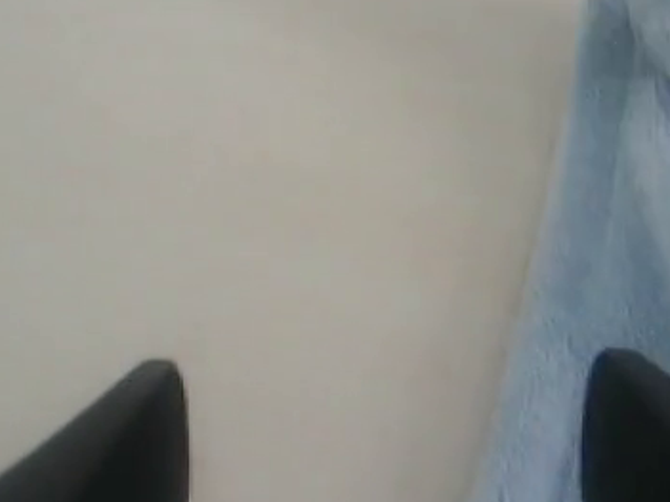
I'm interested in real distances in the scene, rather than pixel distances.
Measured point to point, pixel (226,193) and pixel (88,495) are 7.9 in apart.
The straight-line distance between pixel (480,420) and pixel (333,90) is 4.3 in.
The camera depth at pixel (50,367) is 10.5 in.
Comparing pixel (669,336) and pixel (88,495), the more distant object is pixel (669,336).
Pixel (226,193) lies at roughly 11.1 in from the camera.
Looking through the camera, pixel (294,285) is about 10.7 in away.
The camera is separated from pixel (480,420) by 10.2 in.
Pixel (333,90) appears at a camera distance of 11.5 in.
